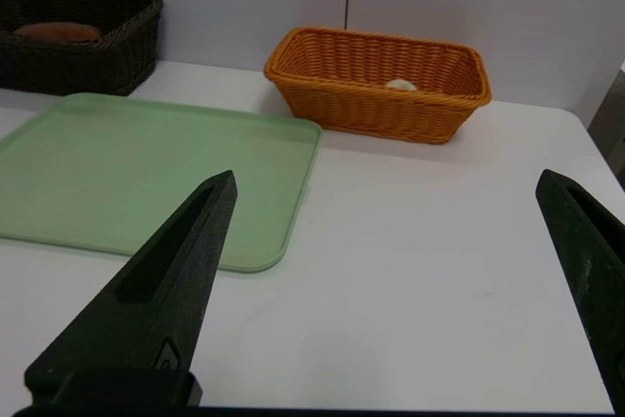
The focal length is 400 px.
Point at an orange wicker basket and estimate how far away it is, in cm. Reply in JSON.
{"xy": [330, 68], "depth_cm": 64.5}
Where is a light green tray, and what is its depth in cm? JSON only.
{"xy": [81, 183], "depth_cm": 43.6}
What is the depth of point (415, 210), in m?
0.448
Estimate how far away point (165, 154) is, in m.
0.487
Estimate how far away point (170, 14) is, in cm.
64.1
